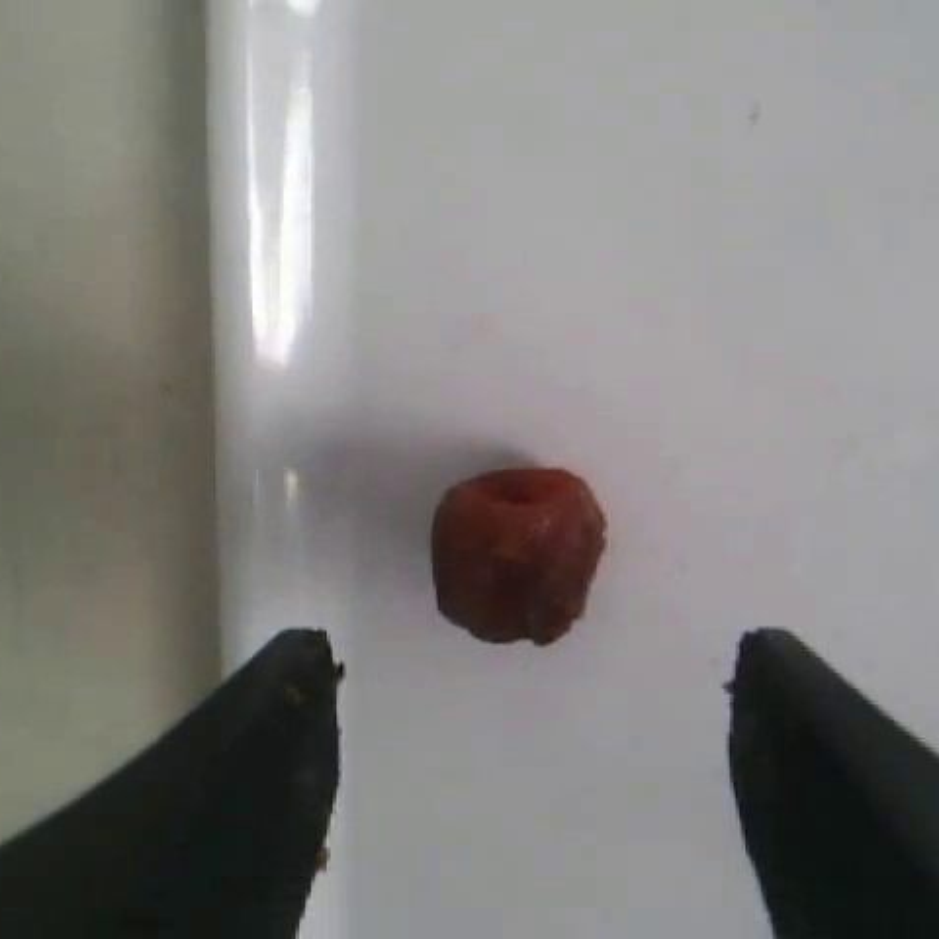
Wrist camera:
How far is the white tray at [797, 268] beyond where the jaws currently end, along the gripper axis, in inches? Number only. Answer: 1.3
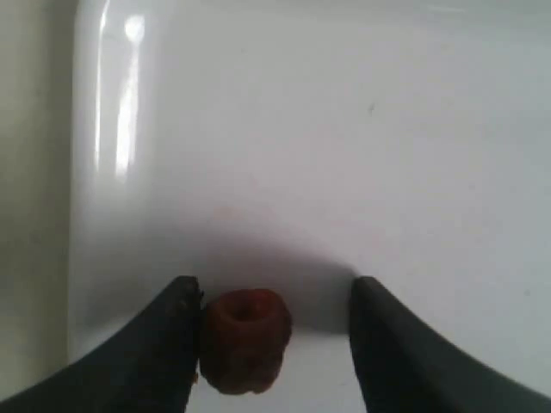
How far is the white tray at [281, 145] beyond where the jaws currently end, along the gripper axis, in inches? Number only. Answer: 0.5
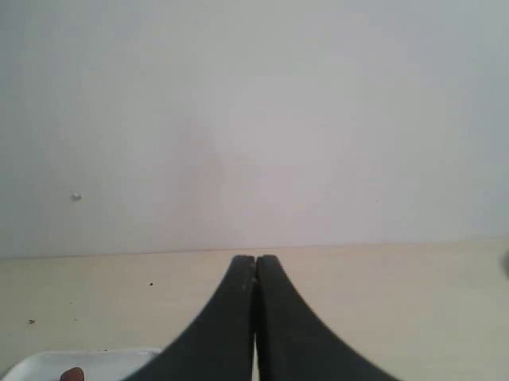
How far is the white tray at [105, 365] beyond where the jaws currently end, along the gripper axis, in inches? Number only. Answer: 10.1
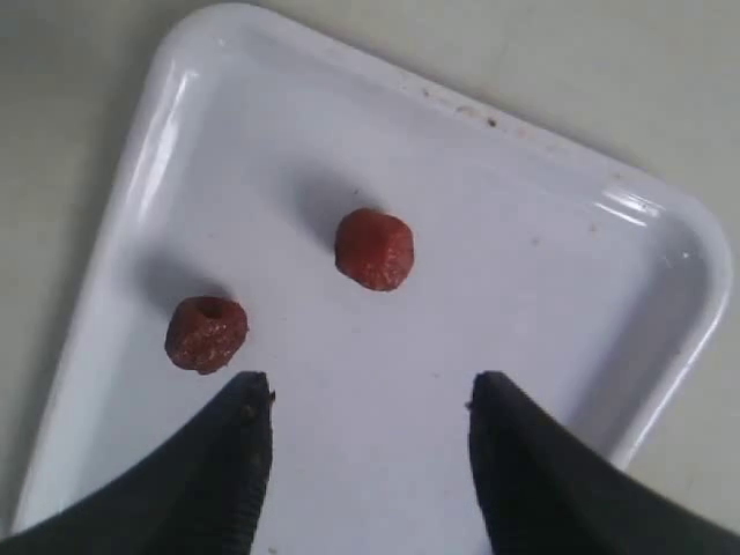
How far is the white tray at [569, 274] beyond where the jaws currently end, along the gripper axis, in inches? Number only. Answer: 2.6
